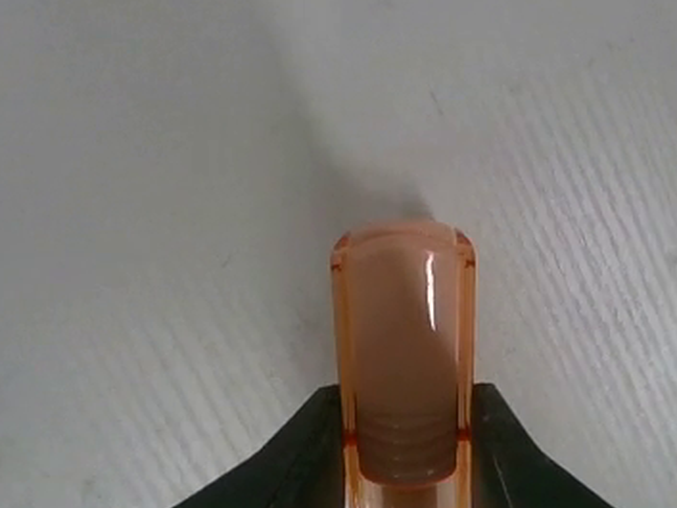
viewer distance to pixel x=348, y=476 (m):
0.145
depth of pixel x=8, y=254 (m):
0.161
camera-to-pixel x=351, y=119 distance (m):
0.153
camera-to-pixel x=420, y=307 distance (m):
0.136
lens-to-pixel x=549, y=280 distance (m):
0.156
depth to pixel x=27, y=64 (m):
0.154
